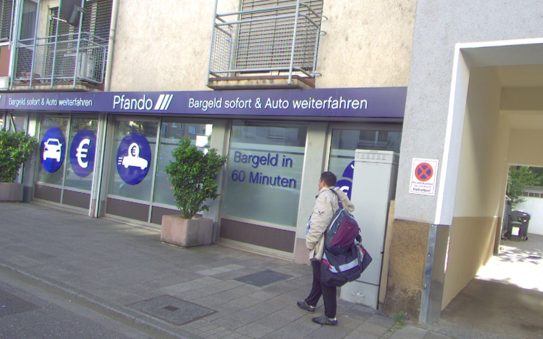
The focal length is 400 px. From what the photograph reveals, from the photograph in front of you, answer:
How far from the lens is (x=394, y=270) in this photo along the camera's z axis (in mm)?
4502

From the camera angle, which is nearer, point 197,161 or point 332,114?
point 332,114

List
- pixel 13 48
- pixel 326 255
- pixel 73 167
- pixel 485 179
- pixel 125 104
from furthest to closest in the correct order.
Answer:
pixel 13 48, pixel 73 167, pixel 125 104, pixel 485 179, pixel 326 255

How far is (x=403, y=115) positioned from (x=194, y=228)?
13.6 feet

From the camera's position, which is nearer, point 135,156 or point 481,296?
point 481,296

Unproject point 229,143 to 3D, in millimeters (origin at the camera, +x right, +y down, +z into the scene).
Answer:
(-816, -477, 8158)

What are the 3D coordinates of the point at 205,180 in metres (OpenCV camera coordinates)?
(-1.22, 0.21, 7.75)

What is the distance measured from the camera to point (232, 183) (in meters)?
8.25

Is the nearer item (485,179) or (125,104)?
(485,179)

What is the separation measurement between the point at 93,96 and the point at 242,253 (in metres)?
5.23

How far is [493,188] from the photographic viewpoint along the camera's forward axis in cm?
935

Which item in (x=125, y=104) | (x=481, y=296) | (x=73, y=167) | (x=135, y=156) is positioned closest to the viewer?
(x=481, y=296)

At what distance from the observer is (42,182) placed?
40.5 feet

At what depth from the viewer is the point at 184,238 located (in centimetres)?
731

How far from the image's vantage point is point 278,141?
33.6ft

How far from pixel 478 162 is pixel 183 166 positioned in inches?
207

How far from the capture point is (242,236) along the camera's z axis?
7724 mm

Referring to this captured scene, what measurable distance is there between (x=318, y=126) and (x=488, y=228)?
215 inches

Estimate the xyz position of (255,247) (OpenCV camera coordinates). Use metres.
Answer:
(-0.29, 1.42, 7.49)

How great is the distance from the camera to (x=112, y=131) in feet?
33.8

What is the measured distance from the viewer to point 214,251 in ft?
24.4

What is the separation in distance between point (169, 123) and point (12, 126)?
18.1 ft

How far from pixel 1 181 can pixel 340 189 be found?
10.9 meters
